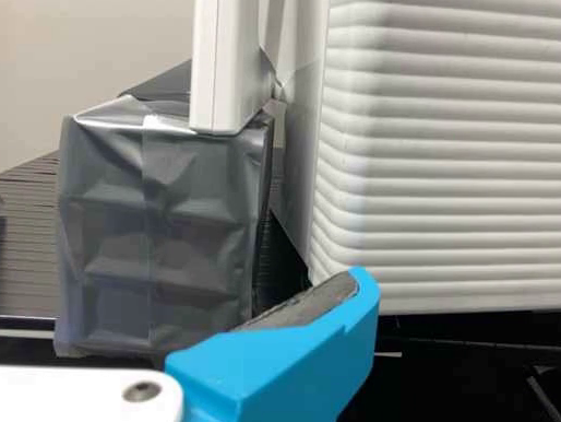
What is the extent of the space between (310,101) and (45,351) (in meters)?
0.203

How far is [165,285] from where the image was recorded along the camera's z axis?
0.224 m

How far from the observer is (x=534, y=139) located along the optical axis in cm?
18.5

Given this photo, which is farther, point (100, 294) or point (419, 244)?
point (100, 294)

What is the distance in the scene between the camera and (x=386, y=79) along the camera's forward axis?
0.570 ft

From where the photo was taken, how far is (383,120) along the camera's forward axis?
17.8 centimetres

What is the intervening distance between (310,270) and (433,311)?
0.059 metres

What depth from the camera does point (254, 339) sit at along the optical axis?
0.081 meters

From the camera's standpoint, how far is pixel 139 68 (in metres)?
0.710

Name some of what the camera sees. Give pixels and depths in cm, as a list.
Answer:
- foil-wrapped block (159, 231): 21.4 cm

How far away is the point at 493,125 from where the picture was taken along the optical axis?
0.181 meters

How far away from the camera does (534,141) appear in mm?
185

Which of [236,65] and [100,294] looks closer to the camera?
[236,65]

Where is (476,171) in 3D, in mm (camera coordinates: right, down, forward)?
(77, -16, 186)

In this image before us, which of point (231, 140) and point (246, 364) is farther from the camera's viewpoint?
point (231, 140)

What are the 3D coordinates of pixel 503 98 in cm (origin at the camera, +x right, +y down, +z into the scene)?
(8.4, -4.2, 17.8)

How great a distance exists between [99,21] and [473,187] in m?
0.656
